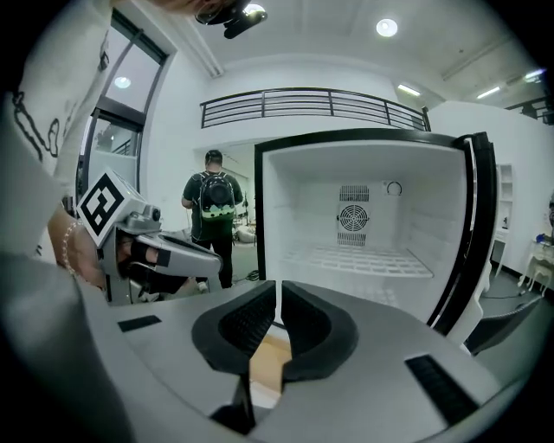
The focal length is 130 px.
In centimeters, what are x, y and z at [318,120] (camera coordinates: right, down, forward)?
(80.6, -196.2, 222.6)

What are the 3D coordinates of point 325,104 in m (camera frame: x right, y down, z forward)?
(1.026, -2.491, 2.243)

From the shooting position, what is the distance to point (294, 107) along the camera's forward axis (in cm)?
233.6

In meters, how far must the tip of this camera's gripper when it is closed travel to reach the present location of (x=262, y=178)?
0.199

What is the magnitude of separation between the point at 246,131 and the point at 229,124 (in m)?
0.470

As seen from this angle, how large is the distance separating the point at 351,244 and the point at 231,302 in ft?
1.343

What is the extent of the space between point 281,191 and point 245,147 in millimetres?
3259

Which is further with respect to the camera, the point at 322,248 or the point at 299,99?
the point at 299,99

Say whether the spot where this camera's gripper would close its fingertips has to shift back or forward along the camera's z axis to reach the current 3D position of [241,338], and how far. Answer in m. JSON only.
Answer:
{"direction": "back", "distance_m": 0.044}

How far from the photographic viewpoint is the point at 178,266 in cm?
11.6

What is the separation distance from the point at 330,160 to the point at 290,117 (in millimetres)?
2794

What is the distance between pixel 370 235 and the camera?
1.160 ft

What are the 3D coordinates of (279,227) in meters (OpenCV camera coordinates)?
(0.001, 0.021, 0.312)

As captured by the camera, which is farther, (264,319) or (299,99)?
(299,99)

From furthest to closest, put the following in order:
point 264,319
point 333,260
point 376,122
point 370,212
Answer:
1. point 376,122
2. point 370,212
3. point 333,260
4. point 264,319

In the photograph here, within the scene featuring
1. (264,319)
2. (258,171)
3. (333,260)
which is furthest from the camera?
(333,260)

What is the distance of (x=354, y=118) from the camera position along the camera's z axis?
7.248 feet

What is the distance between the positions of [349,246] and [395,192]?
0.701ft

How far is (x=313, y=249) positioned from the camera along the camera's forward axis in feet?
1.173

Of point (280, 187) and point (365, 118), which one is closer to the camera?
point (280, 187)

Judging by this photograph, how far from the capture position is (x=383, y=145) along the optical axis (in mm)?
156

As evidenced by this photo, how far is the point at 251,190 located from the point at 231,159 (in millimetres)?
1535

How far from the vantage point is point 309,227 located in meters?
0.438

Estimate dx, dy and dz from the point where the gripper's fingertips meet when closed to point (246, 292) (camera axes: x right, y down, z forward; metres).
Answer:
(-0.015, -0.003, -0.026)

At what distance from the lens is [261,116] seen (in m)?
2.435

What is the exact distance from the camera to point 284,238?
34.1 cm

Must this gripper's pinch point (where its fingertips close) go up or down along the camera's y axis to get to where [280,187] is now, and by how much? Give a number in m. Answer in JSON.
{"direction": "up", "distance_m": 0.126}
